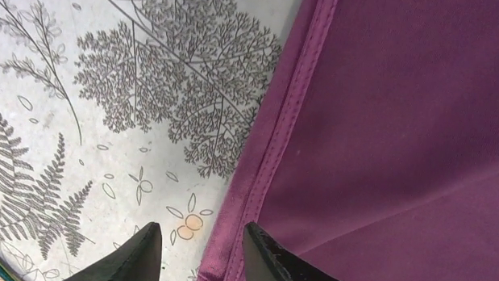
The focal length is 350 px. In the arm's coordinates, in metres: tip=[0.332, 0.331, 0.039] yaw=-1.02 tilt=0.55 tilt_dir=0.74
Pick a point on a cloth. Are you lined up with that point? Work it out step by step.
Cloth: at (386, 181)
Going straight down, the gripper lands at: (209, 201)
Error right in the picture ≈ 0.083 m
Error up in the picture ≈ 0.016 m
Picture right, in the arm's axes = (cos(yaw), sin(yaw)) = (cos(-1.02), sin(-1.02)) = (0.523, -0.852)
Picture up, in the arm's axes = (-sin(yaw), cos(yaw)) = (0.852, 0.523)
Move = error right × picture right + error up × picture up = 0.083 × (0.523, -0.852) + 0.016 × (0.852, 0.523) = (0.057, -0.062) m
Target = tip + move = (0.332, 0.331) + (0.057, -0.062) = (0.389, 0.269) m
Distance to move = √(0.057² + (-0.062)²) = 0.084 m
Lined up (within 0.02 m)? 0.084 ≥ 0.02, so no
